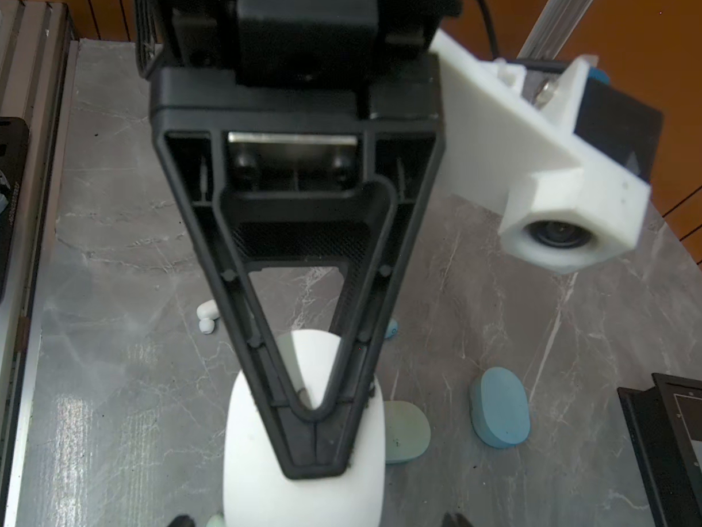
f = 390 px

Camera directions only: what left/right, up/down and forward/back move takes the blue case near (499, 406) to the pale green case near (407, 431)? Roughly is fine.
left: 80 millimetres, down: 12 millimetres, back: 25 millimetres
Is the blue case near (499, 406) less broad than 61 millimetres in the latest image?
yes
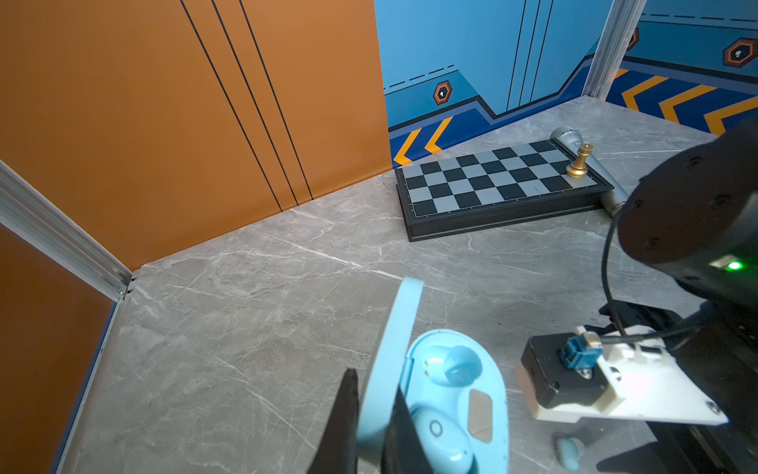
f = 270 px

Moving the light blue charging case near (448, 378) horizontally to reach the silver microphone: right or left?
right
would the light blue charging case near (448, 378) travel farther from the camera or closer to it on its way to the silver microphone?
farther
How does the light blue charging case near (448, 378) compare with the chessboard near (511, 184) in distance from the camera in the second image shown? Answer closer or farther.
closer
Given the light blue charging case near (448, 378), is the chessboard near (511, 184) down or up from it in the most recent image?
up
